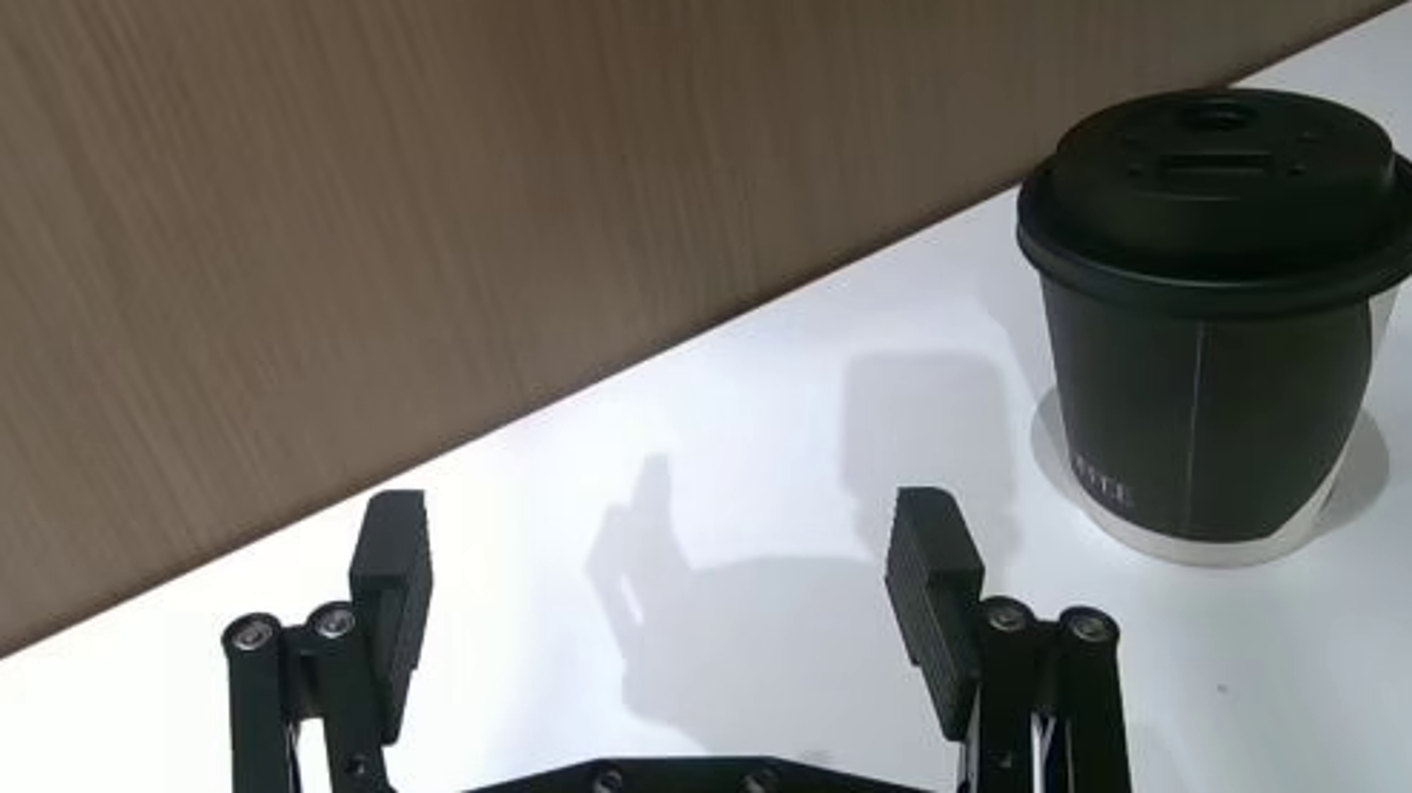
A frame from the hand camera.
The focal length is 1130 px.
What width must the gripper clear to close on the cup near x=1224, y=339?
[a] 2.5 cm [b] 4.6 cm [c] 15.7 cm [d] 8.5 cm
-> d
